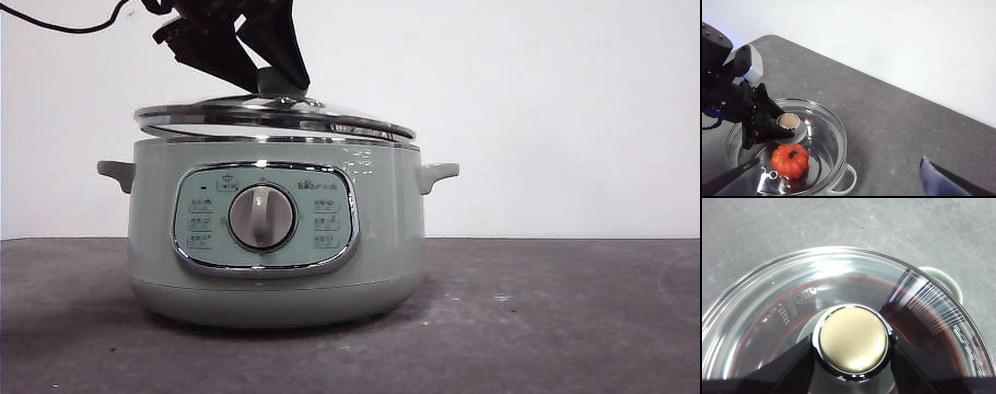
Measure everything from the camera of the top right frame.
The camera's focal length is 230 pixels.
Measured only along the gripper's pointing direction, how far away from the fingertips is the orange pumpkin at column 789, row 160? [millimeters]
295

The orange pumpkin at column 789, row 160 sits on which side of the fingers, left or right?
left

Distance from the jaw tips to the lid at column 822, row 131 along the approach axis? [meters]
0.38

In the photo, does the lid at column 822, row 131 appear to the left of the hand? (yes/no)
Yes

